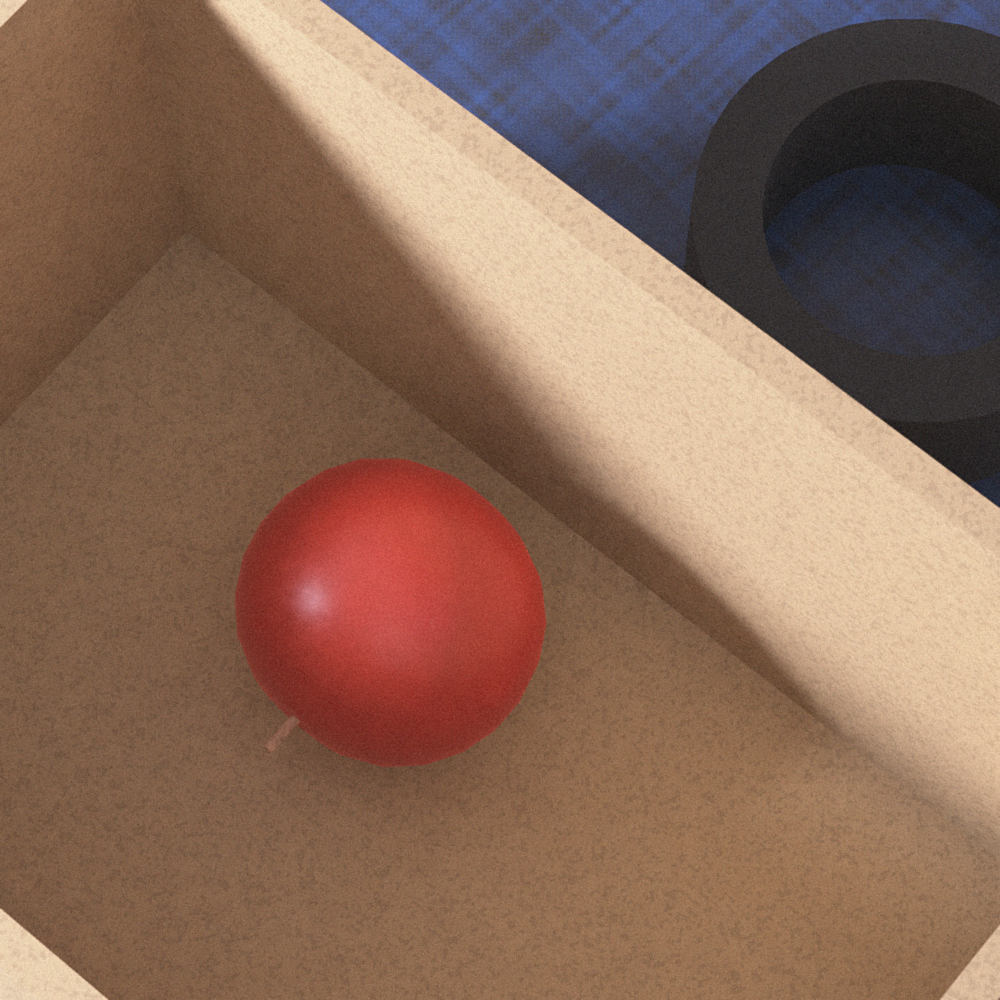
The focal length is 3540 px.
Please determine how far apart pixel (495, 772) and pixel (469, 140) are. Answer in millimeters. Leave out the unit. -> 189
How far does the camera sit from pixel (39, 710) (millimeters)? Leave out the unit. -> 878
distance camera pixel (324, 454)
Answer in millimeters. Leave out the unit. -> 903
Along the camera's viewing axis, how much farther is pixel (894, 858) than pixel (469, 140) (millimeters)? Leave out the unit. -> 116
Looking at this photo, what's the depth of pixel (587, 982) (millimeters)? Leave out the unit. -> 854
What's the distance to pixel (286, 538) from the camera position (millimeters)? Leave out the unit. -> 825
